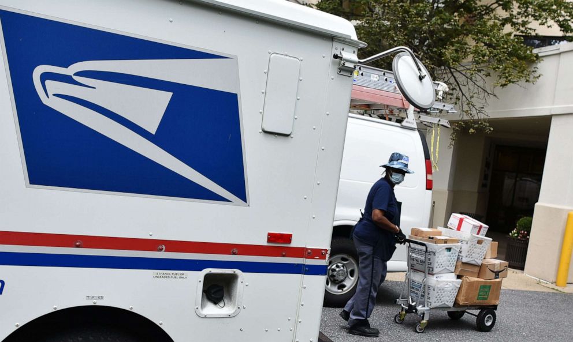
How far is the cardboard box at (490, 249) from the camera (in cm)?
685.5
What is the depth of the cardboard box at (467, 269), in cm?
660.9
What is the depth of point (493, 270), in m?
6.660
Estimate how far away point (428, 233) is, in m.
6.578
